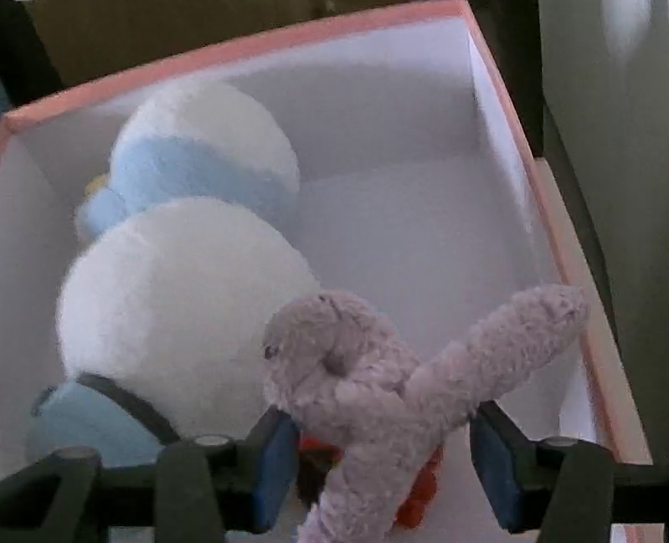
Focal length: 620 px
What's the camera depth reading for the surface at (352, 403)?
Maybe 11.6 cm.
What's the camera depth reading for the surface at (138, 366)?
Maybe 21.0 cm.
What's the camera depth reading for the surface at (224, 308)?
Maybe 22.6 cm.
